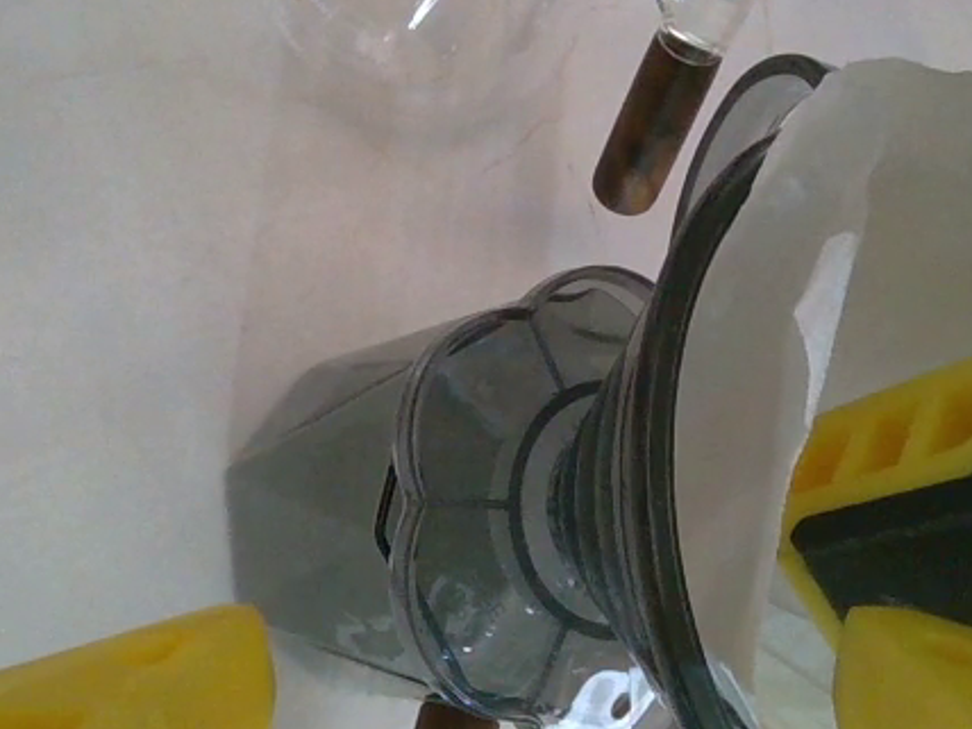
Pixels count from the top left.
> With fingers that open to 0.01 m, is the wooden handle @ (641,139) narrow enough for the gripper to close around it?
No.
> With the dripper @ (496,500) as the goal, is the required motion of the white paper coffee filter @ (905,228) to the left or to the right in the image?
left
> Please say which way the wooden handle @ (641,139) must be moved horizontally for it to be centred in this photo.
left
